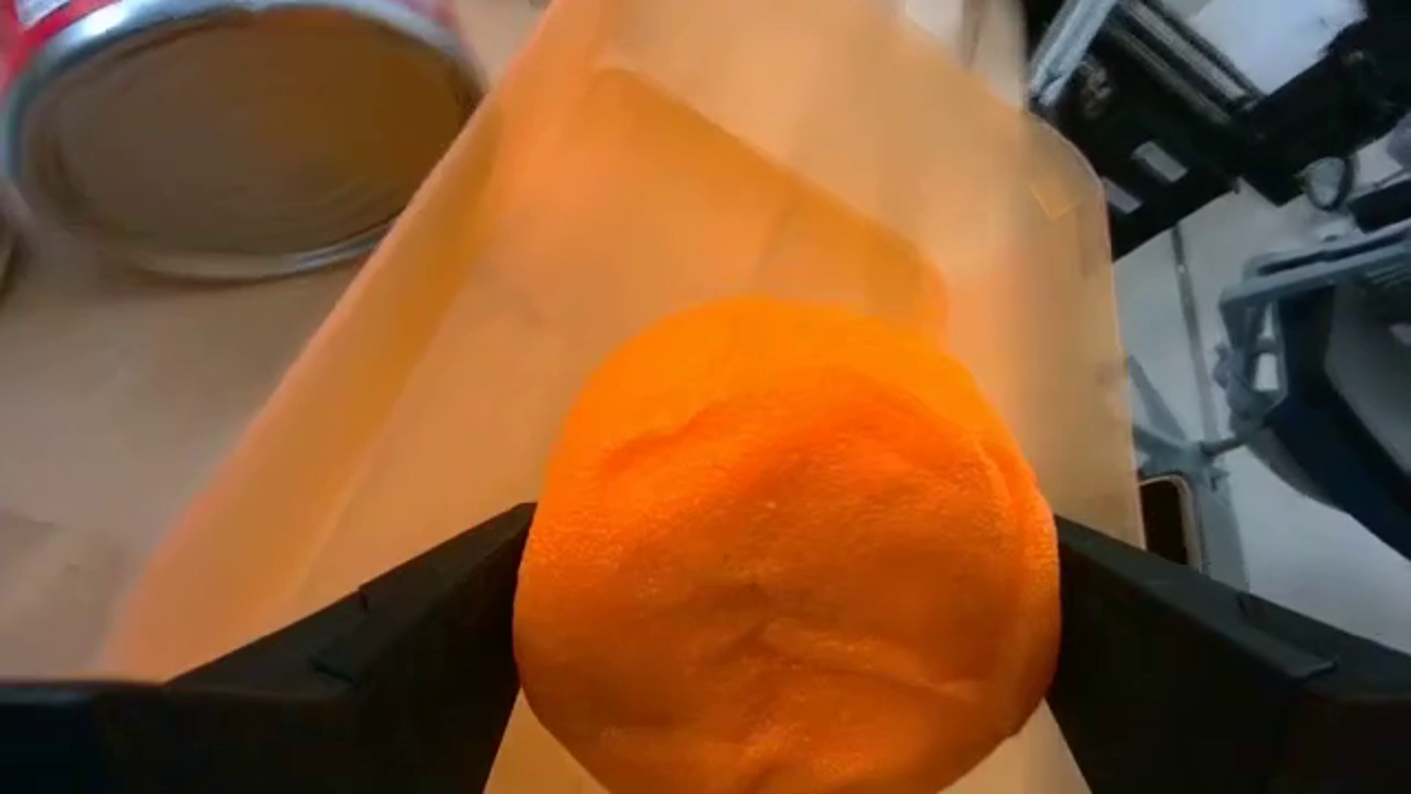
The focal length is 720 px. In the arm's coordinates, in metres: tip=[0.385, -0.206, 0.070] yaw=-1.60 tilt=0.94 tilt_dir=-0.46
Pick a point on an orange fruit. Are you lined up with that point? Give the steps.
Orange fruit: pixel (785, 603)
Going straight down, the gripper lands at: (777, 527)
Error right in the image ≈ -0.015 m
Error up in the image ≈ -0.016 m
Image right, in the arm's axes = (cos(yaw), sin(yaw)) = (cos(-1.60), sin(-1.60)) = (-0.029, -1.000)
Image up, in the arm's axes = (-sin(yaw), cos(yaw)) = (1.000, -0.029)
Move = error right × image right + error up × image up = -0.015 × (-0.029, -1.000) + (-0.016) × (1.000, -0.029) = (-0.016, 0.015) m
Target = tip + move = (0.385, -0.206) + (-0.016, 0.015) = (0.369, -0.191) m
Distance to move = √((-0.016)² + 0.015²) = 0.022 m
Lined up (within 0.02 m)? 0.022 ≥ 0.02, so no
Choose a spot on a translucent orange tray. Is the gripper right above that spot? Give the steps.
Translucent orange tray: pixel (728, 146)
Going straight down, the gripper lands at: (777, 527)
Error right in the image ≈ 0.041 m (measured in the arm's xy plane; from this camera angle, the point appears left of the landing spot)
Error up in the image ≈ 0.178 m
Image right, in the arm's axes = (cos(yaw), sin(yaw)) = (cos(-1.60), sin(-1.60)) = (-0.029, -1.000)
Image up, in the arm's axes = (-sin(yaw), cos(yaw)) = (1.000, -0.029)
Move = error right × image right + error up × image up = 0.041 × (-0.029, -1.000) + 0.178 × (1.000, -0.029) = (0.177, -0.046) m
Target = tip + move = (0.385, -0.206) + (0.177, -0.046) = (0.562, -0.252) m
Distance to move = √(0.177² + (-0.046)²) = 0.183 m
Lined up (within 0.02 m)? 0.183 ≥ 0.02, so no
